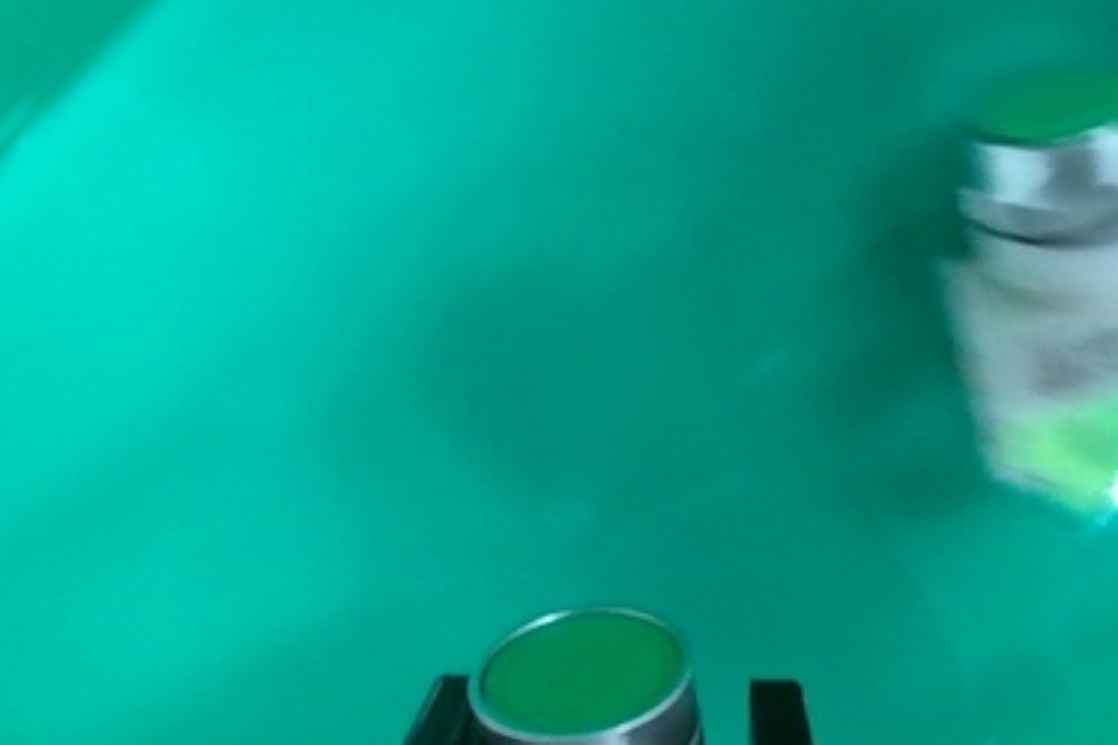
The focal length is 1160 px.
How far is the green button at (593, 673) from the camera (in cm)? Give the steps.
True span ~ 2.5 cm
Edges: (482, 673), (686, 673)
Apparent span = 686 - 482 = 204 px
Depth = focal length * true span / apparent span = 1160 * 2.5 / 204 = 14.2 cm
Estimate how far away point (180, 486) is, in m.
0.21
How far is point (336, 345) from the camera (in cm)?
19.5
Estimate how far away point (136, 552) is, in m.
0.21
